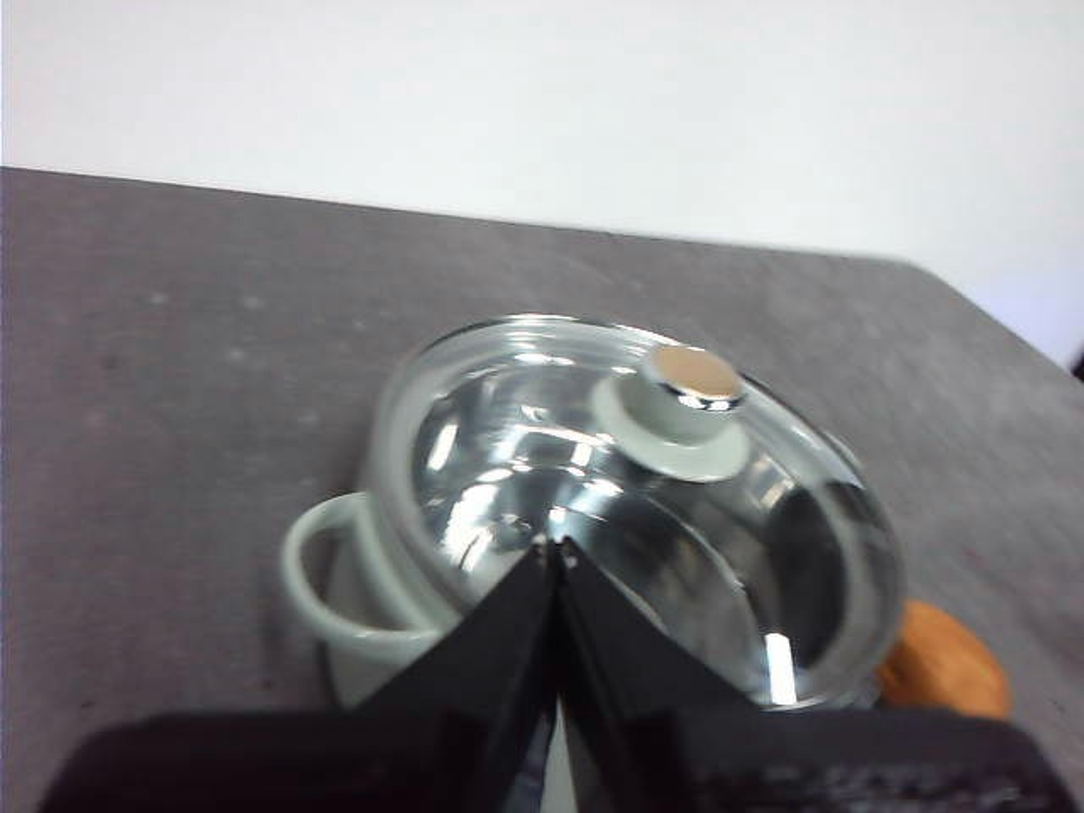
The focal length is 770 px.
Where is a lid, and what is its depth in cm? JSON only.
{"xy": [615, 439], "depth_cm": 30.5}
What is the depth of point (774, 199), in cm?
100.9
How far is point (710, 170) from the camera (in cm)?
93.6
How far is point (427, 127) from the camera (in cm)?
76.4
